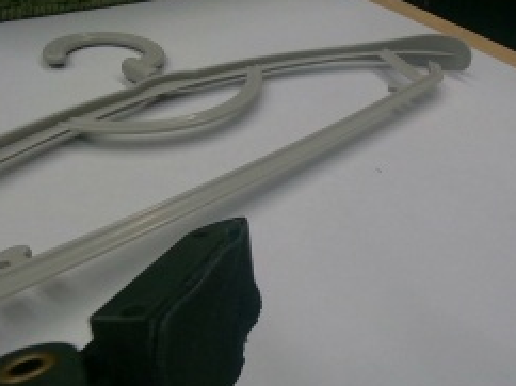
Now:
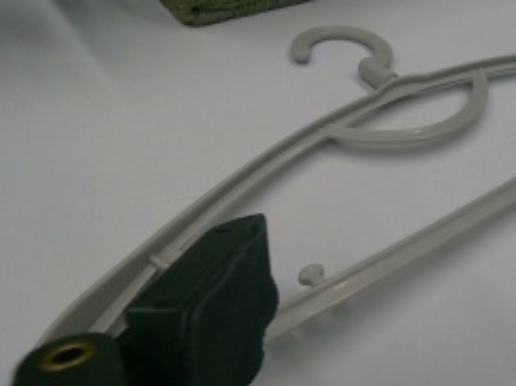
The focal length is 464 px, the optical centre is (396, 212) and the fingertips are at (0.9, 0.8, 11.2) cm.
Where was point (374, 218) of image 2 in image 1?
[117, 203]
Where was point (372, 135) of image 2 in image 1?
[125, 125]
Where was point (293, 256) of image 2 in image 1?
out of view
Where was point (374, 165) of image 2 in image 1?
[126, 155]
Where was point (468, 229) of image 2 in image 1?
[224, 204]
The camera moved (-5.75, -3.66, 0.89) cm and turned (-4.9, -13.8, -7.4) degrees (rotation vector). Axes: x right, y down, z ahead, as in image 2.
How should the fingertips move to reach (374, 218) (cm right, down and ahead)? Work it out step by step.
Match in image 1: (117, 203)
Lens distortion: small
Corrected for the turn = (117, 203) rotated by (4.9, 13.8, 7.4) degrees = (256, 140)
Disparity in x = 256 − 374 = -118 px
Pixels from centre = 256 − 396 = -140 px
Depth = (focal length × move right − pixels from centre × move ahead) ÷ disparity = (464 × (-5.75) − (-140) × 0.89) ÷ (-118) = (-2668 − (-124.6)) ÷ (-118) = -2543.4 ÷ (-118) = 21.6 cm
Right of the camera = (x − centre x) × depth ÷ focal length = (374 − 396) × 21.6 ÷ 464 = -1.0 cm
Down from the camera = (y − centre y) × depth ÷ focal length = (218 − 212) × 21.6 ÷ 464 = 0.3 cm
Offset = (right, down, depth) − fingertips = (-1.0, 0.3, 21.6) − (0.9, 0.8, 11.2) = (-1.9, -0.5, 10.4) cm
If I closed now, would that point be between the fingertips? no
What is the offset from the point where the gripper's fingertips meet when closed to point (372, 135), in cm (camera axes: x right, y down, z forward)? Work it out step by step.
Match in image 1: (125, 125)
Lens distortion: small
Corrected for the turn = (125, 125) rotated by (4.9, 13.8, 7.4) degrees = (269, 69)
Disparity in x = 269 − 372 = -103 px
Pixels from centre = 269 − 396 = -127 px
Depth = (focal length × move right − pixels from centre × move ahead) ÷ disparity = (464 × (-5.75) − (-127) × 0.89) ÷ (-103) = (-2668 − (-113.03)) ÷ (-103) = -2554.97 ÷ (-103) = 24.8 cm
Right of the camera = (x − centre x) × depth ÷ focal length = (372 − 396) × 24.8 ÷ 464 = -1.3 cm
Down from the camera = (y − centre y) × depth ÷ focal length = (135 − 212) × 24.8 ÷ 464 = -4.1 cm
Offset = (right, down, depth) − fingertips = (-1.3, -4.1, 24.8) − (0.9, 0.8, 11.2) = (-2.2, -4.9, 13.6) cm
If I closed now, would that point be between the fingertips? no
